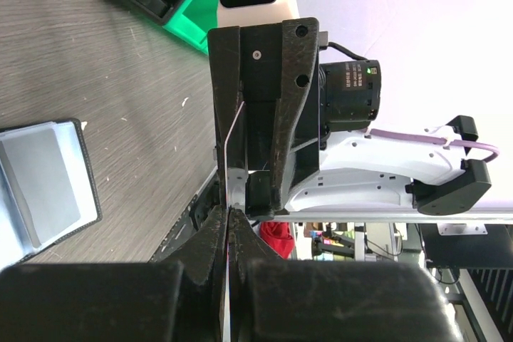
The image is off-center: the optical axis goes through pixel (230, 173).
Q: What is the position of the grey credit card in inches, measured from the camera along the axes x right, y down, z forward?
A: (-6.1, -0.6, 9.2)
